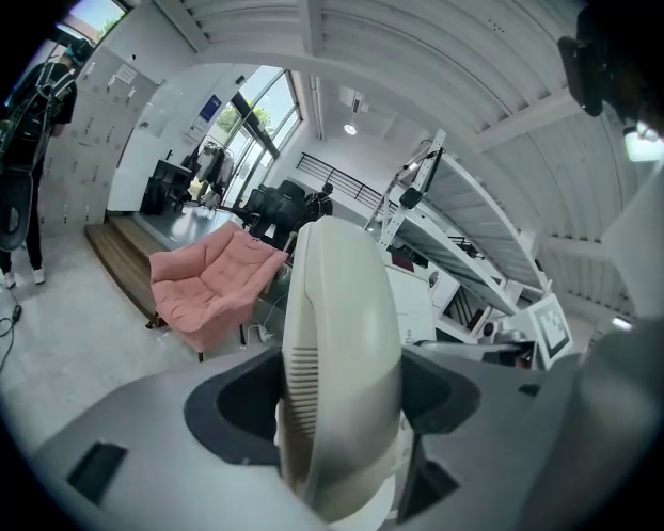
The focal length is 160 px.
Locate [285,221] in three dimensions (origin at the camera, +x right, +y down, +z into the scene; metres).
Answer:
(-0.522, -0.499, 1.725)

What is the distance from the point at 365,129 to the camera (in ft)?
17.001

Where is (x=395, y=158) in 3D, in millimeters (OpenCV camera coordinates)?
(2749, -4657, 5897)

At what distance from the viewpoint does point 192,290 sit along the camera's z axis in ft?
2.809

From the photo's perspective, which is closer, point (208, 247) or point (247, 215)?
point (208, 247)

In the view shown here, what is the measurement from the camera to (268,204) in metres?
1.668

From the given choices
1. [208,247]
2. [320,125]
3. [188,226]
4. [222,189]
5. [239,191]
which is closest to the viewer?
[208,247]

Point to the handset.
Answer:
[337, 355]

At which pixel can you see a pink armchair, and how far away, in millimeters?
(209,286), 979 millimeters

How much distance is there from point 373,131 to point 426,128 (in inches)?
220.46

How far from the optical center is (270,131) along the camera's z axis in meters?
4.139

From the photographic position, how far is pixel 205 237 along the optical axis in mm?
1030

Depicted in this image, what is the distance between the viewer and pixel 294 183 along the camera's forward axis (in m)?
1.610

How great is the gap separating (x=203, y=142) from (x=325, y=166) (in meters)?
5.231

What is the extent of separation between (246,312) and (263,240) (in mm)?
1024

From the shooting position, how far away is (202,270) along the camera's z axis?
0.992 meters

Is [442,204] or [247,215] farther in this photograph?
[247,215]

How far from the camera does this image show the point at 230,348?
1068 millimetres

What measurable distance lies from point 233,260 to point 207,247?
0.718 feet
